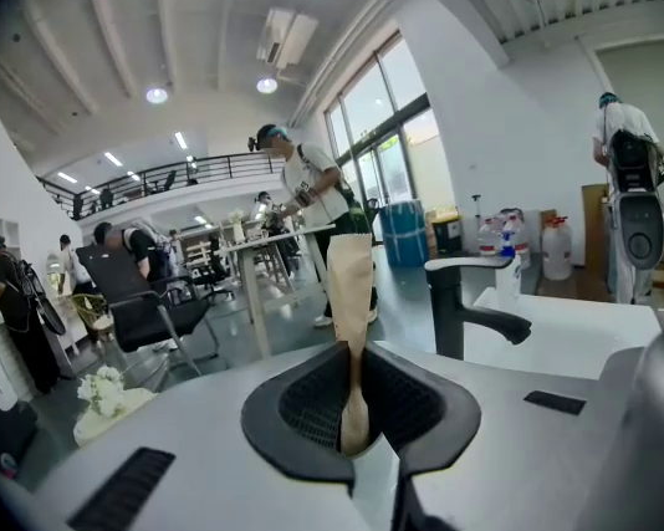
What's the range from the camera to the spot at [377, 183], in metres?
3.768 metres
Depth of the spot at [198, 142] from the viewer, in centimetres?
410.7 centimetres
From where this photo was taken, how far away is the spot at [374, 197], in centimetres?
399.4 centimetres
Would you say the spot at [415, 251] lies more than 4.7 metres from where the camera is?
no
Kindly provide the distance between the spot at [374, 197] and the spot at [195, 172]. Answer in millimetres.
5062 millimetres
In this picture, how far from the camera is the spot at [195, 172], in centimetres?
445.0 centimetres
